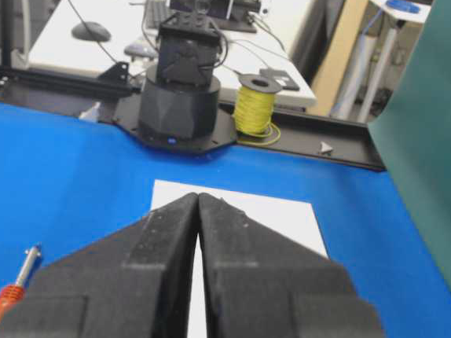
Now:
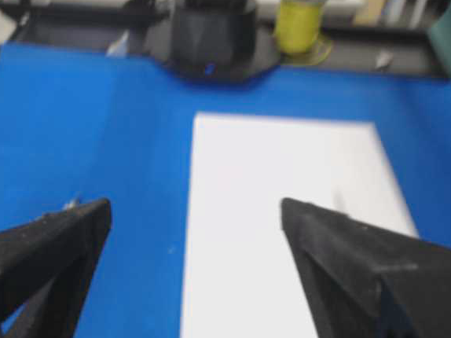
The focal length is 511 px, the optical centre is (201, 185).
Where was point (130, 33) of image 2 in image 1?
[102, 102]
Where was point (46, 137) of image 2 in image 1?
[14, 187]
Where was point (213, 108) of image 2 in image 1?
[172, 176]
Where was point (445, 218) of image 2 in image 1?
[370, 288]
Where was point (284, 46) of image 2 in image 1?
[240, 126]
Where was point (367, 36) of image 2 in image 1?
[314, 126]
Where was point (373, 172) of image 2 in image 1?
[311, 243]
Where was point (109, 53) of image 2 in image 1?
[80, 118]
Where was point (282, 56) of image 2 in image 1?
[238, 135]
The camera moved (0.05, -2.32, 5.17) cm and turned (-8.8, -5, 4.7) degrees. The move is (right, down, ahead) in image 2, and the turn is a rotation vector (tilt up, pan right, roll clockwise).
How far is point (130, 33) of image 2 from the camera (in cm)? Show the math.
In image 1: (102, 102)
Lens distortion: small
Without the rotation = (102, 102) rotated by (8.8, 5, -4.7) degrees = (135, 27)
Disparity in y = 27 - 33 = -6 px, too small to triangulate
Estimated depth ≈ 82.9 cm
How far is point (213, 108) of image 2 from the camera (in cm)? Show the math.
In image 1: (172, 176)
Lens distortion: small
Without the rotation = (172, 176) rotated by (8.8, 5, -4.7) degrees = (213, 97)
Disparity in y = 97 - 108 = -11 px
Pixels from centre = 97 - 185 = -88 px
Depth = (focal length * move down - pixels from centre * move ahead) / disparity = (511 * (-2.32) - (-88) * 5.17) / (-11) = (-1185.52 - (-454.96)) / (-11) = -730.56 / (-11) = 66.4 cm
